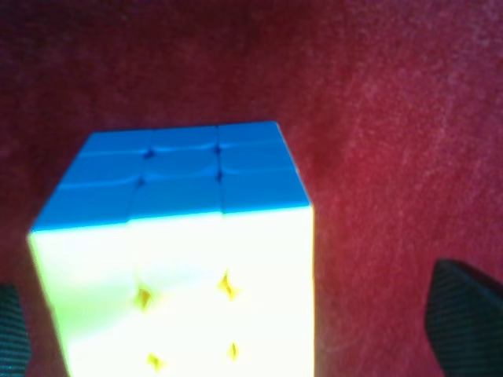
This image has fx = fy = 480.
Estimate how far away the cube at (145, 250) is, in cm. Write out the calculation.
Real span: about 5.7 cm
Opposite edges: (32, 251), (312, 249)
Apparent span = sqrt((312 - 32)^2 + (251 - 249)^2) = 280 px
Distance = focal length * real span / apparent span = 480 * 5.7 / 280 = 9.8 cm
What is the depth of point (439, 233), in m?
0.17
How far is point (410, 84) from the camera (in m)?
0.15
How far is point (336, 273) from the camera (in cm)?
17.7
